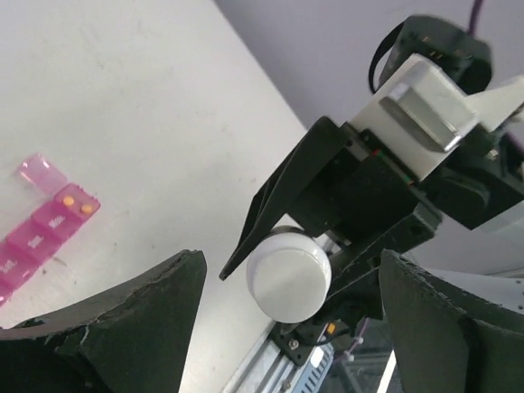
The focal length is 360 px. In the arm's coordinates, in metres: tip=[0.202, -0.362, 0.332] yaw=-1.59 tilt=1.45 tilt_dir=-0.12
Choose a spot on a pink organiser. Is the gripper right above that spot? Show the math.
Pink organiser: pixel (32, 243)
Spot straight below the gripper: (91, 347)
Offset right in the image ≈ -0.082 m
Offset up in the image ≈ 0.079 m
Image right, in the arm's axes = (cos(yaw), sin(yaw)) = (cos(-1.59), sin(-1.59)) = (-0.019, -1.000)
Image up, in the arm's axes = (-sin(yaw), cos(yaw)) = (1.000, -0.019)
Move = offset right × image right + offset up × image up = -0.082 × (-0.019, -1.000) + 0.079 × (1.000, -0.019) = (0.081, 0.080) m
New position = tip + move = (0.202, -0.362) + (0.081, 0.080) = (0.283, -0.282) m
Length of the move = √(0.081² + 0.080²) = 0.114 m
Lined up (within 0.02 m)? 0.114 ≥ 0.02, so no
